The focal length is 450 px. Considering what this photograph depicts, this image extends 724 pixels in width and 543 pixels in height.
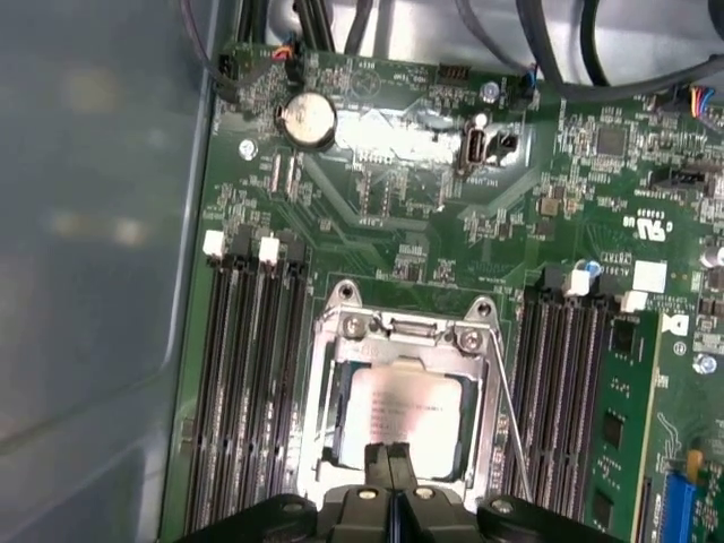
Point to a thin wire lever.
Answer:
(513, 427)

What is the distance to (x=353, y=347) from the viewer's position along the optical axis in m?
0.17

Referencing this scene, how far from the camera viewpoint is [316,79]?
0.18 metres

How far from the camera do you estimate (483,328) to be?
0.581 feet

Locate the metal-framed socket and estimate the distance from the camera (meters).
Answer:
(341, 341), 0.176 meters

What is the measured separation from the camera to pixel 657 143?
0.18 meters

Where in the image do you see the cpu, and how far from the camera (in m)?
(402,413), 0.173 m

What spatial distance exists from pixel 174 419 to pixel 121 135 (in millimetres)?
112

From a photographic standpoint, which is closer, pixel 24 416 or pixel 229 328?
pixel 24 416

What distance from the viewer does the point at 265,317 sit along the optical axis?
178 millimetres

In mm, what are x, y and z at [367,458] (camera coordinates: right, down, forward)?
(2, 58, 143)

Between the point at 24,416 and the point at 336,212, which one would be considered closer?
the point at 24,416

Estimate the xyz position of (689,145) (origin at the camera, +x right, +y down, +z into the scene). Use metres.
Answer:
(0.135, -0.054, 0.182)

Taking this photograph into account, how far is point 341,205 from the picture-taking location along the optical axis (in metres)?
0.18

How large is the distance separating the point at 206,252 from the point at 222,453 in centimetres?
8.0

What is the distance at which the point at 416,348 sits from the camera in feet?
0.57

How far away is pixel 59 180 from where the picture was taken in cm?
10.1

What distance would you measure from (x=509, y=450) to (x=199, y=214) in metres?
0.16

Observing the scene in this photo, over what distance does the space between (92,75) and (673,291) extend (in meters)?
0.21
